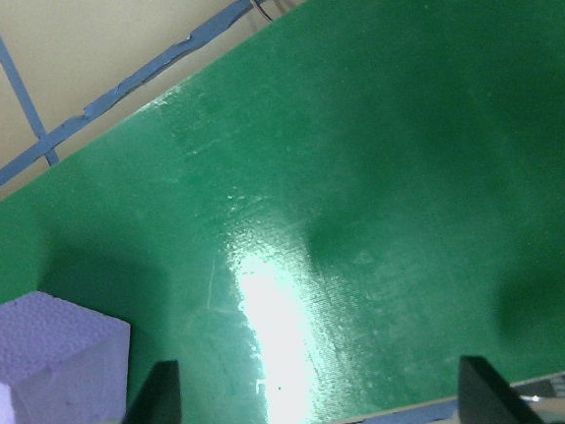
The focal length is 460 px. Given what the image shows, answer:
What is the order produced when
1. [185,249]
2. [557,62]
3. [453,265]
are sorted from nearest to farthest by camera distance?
[557,62]
[453,265]
[185,249]

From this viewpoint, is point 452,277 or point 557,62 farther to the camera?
point 452,277

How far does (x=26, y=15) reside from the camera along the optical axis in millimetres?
289

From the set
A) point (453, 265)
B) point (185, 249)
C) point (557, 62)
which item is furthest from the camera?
point (185, 249)

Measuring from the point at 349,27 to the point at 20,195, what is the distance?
0.574 ft

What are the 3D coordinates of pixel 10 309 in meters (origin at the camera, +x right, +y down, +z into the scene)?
(-0.127, 0.046, 0.214)

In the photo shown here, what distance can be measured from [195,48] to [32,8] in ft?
0.398

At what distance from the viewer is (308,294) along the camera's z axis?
17.9 cm

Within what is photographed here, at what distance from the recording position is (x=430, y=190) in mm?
155

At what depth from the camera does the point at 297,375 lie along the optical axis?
18.7 centimetres

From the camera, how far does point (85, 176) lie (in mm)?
206

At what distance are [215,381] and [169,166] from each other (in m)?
0.096

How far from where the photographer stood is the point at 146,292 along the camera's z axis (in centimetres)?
20.9

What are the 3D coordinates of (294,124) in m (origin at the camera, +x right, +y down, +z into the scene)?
(0.005, -0.032, 0.167)

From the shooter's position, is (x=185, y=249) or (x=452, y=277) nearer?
(x=452, y=277)

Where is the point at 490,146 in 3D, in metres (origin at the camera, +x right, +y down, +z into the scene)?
(0.067, -0.021, 0.146)

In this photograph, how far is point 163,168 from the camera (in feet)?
0.625

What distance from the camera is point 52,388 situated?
0.183 meters

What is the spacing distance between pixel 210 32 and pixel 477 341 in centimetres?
19.9

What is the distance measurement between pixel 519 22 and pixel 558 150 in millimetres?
41

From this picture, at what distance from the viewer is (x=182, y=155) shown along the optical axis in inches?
7.32

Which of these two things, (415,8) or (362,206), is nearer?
(415,8)

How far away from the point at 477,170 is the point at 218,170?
0.315 ft
